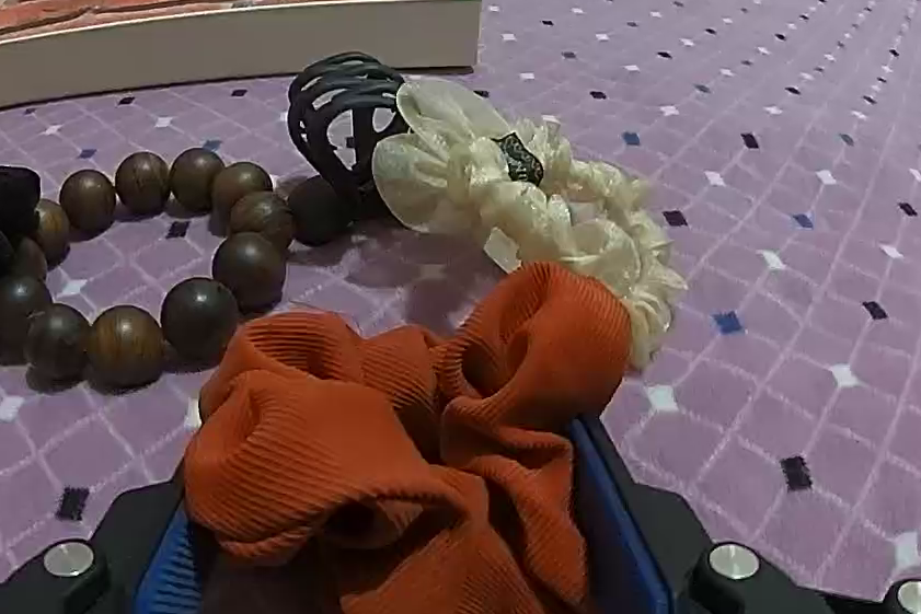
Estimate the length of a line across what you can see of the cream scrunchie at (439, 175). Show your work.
True span ≈ 7.9 cm
Opposite edges: (409, 131), (670, 293)
Apparent span = √((670 - 409)² + (293 - 131)²) = 307 px
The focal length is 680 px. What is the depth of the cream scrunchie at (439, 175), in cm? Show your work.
Distance = focal length · true span / apparent span = 680 · 7.9 / 307 = 17.5 cm
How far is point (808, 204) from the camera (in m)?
0.212
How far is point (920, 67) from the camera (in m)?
0.348
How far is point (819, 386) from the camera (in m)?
0.145
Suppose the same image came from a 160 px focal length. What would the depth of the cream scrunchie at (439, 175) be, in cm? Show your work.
Distance = focal length · true span / apparent span = 160 · 7.9 / 307 = 4.1 cm
